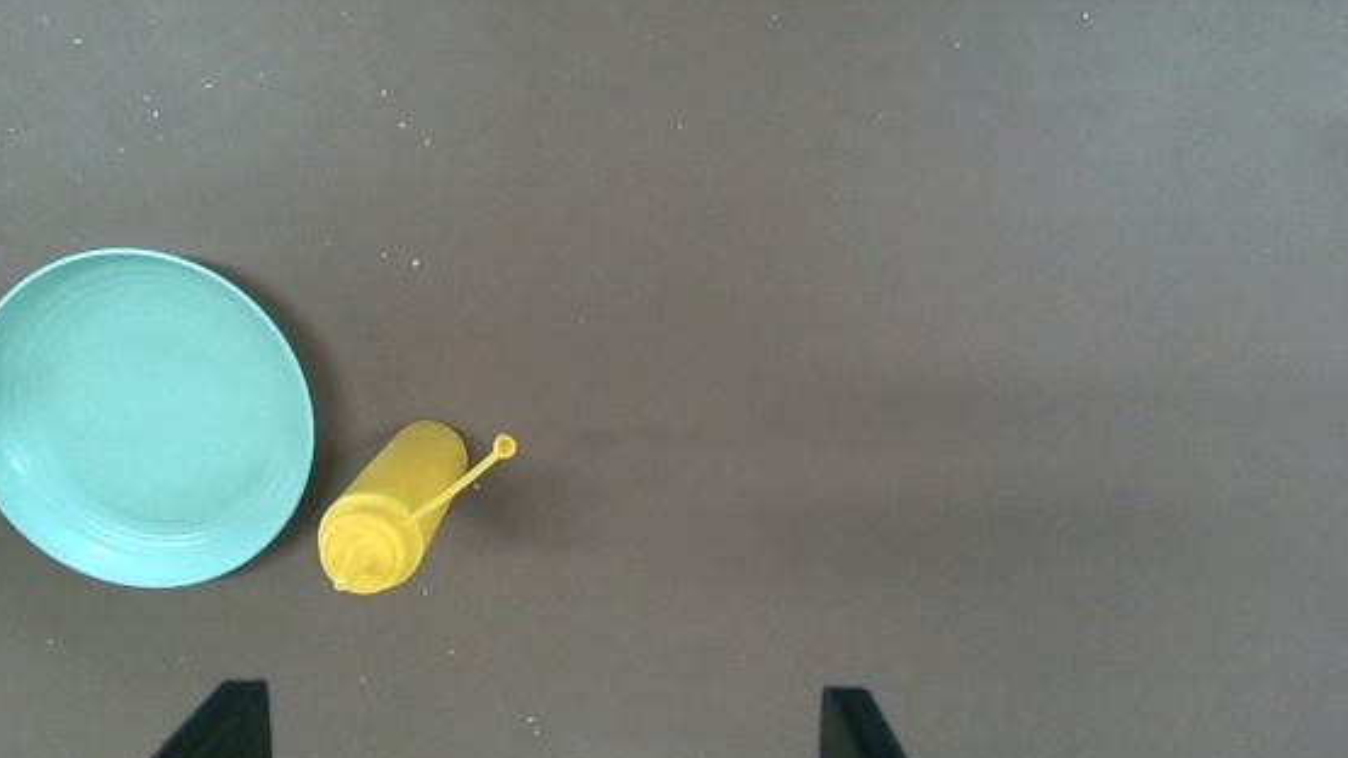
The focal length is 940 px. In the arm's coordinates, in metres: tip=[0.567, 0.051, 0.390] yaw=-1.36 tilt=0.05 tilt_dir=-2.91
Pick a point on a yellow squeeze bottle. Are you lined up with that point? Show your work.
Yellow squeeze bottle: pixel (380, 525)
Spot straight below the gripper: (590, 361)
Offset right in the picture ≈ -0.090 m
Offset up in the picture ≈ -0.048 m
Picture right, in the arm's axes = (cos(yaw), sin(yaw)) = (cos(-1.36), sin(-1.36)) = (0.209, -0.978)
Picture up, in the arm's axes = (-sin(yaw), cos(yaw)) = (0.978, 0.209)
Move = offset right × picture right + offset up × picture up = -0.090 × (0.209, -0.978) + (-0.048) × (0.978, 0.209) = (-0.066, 0.078) m
New position = tip + move = (0.567, 0.051) + (-0.066, 0.078) = (0.501, 0.129) m
Length of the move = √((-0.066)² + 0.078²) = 0.102 m
Lined up (within 0.02 m)? 0.102 ≥ 0.02, so no
